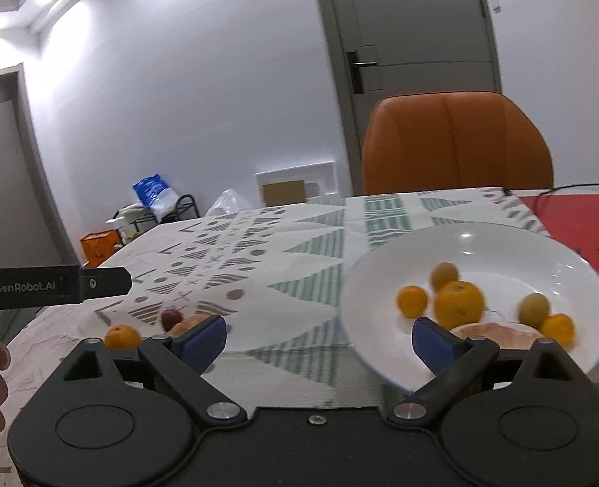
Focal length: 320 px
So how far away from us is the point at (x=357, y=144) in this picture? 1.63 m.
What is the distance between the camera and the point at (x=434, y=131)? 0.68 m.
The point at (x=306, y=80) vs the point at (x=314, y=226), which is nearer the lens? The point at (x=314, y=226).
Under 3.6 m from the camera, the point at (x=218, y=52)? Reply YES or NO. YES.
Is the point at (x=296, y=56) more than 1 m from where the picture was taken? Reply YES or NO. YES.
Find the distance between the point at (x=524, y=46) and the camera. 0.91 m.
